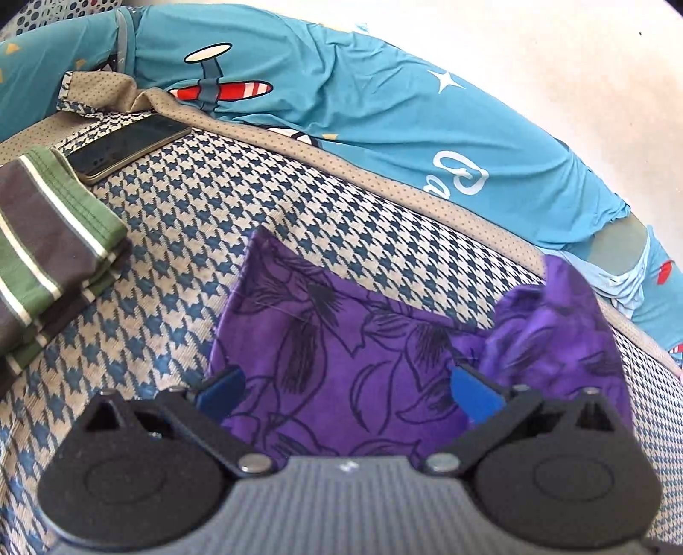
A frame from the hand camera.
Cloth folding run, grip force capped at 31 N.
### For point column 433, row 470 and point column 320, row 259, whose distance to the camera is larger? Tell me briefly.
Point column 320, row 259 sits farther back.

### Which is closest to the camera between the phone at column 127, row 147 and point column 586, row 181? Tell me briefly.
The phone at column 127, row 147 is in front.

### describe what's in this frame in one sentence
A two-fingered gripper is over a purple leaf-print cloth on a houndstooth-patterned cover, with a phone and a folded striped cloth at the left and blue printed fabric along the back.

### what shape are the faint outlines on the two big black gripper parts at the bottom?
They're round, like circles.

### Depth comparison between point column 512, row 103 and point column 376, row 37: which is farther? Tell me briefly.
Point column 512, row 103.

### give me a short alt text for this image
Gripper reaching toward purple fabric on a patterned bedspread.

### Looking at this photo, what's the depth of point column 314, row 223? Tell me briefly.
30.3 centimeters from the camera.

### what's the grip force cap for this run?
31 N

